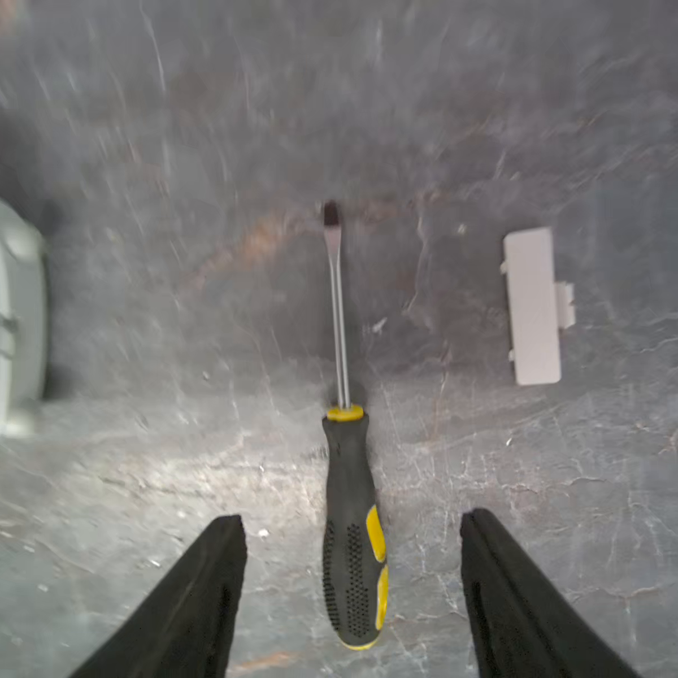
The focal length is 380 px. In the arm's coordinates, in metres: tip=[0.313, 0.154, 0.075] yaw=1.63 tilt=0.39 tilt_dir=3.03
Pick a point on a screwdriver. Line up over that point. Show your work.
Screwdriver: at (354, 544)
Going straight down, the gripper lands at: (345, 463)
Gap right in the image ~ 0.003 m
Gap up in the image ~ -0.027 m
Image right, in the arm's axes = (cos(yaw), sin(yaw)) = (cos(1.63), sin(1.63)) = (-0.059, 0.998)
Image up, in the arm's axes = (-sin(yaw), cos(yaw)) = (-0.998, -0.059)
Move = gap right * image right + gap up * image up = 0.003 * (-0.059, 0.998) + (-0.027) * (-0.998, -0.059) = (0.027, 0.005) m
Target = tip + move = (0.313, 0.154) + (0.027, 0.005) = (0.340, 0.159) m
Distance to move = sqrt(0.027**2 + 0.005**2) = 0.027 m
Lined up before the move (within 0.02 m)? 0.027 >= 0.02, so no
